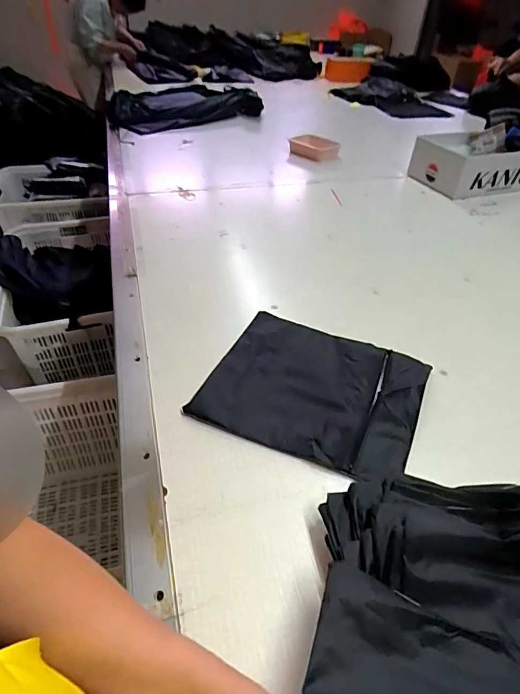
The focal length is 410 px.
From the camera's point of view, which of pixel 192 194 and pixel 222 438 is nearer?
pixel 222 438

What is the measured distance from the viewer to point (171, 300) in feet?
2.990

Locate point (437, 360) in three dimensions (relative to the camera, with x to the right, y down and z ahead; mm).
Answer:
(304, 23, 707)

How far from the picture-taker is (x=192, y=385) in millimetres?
639

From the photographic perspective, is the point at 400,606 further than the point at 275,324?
No

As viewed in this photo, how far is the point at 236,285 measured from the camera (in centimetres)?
94.4

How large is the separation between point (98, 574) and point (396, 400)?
44.2cm

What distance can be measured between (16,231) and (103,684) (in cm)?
201.7

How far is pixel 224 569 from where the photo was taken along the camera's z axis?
452mm

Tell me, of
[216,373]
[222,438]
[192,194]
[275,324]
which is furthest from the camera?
[192,194]

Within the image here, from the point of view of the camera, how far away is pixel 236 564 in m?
0.456

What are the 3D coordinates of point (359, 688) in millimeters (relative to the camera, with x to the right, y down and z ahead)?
(79, 270, 327)

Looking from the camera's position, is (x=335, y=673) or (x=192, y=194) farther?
(x=192, y=194)

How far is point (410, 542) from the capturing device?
0.417m

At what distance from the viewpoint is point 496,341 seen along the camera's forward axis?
2.448 ft

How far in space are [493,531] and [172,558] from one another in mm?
342

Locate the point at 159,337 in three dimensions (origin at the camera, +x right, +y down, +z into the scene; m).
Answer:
(-0.217, -0.021, 0.890)

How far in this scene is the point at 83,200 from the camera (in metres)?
2.008

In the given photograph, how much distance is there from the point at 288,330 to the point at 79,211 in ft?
5.669

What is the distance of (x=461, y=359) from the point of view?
71.6 cm

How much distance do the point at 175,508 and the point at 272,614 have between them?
0.160 meters

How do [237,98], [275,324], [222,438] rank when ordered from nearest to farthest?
[222,438] → [275,324] → [237,98]

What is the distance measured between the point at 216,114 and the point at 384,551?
6.157 ft
